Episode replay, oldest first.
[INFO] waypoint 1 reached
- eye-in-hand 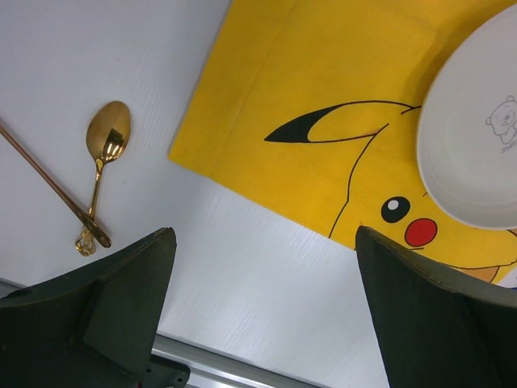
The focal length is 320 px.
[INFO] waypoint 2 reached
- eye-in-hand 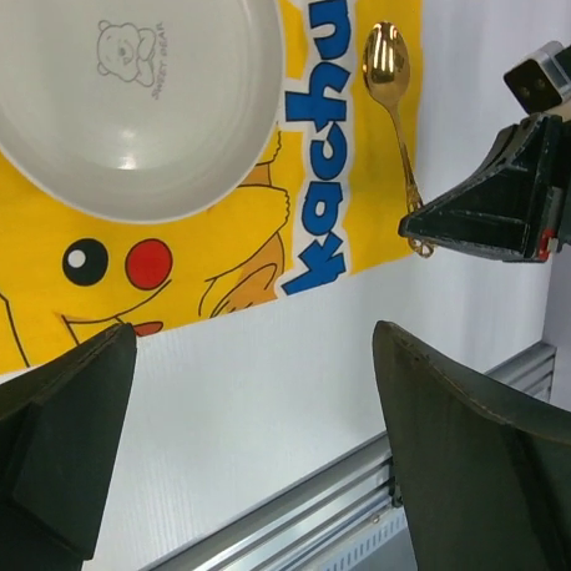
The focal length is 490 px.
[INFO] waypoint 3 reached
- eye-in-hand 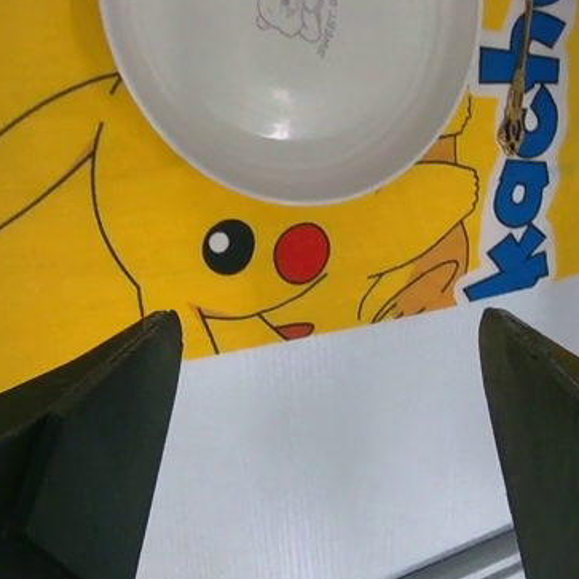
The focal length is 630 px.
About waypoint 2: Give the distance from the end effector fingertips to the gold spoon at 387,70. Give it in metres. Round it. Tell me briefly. 0.35 m away.
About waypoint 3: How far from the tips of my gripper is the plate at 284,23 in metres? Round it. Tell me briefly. The plate at 284,23 is 0.21 m away.
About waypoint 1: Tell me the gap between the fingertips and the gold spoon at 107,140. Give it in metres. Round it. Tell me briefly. I'd put it at 0.20 m.
